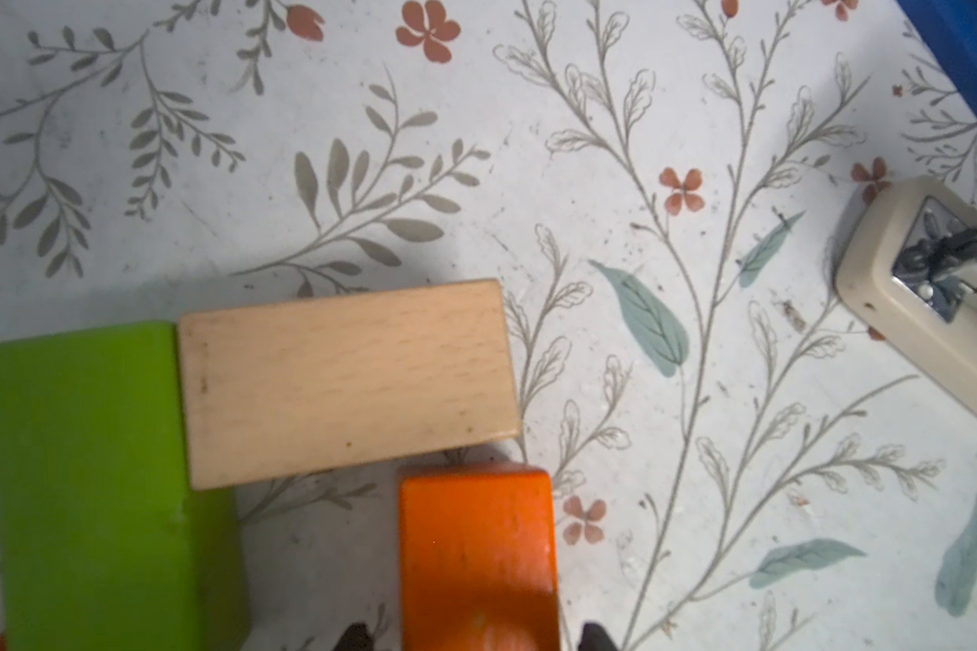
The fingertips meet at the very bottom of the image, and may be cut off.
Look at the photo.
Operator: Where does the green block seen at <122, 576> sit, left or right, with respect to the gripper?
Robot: Left.
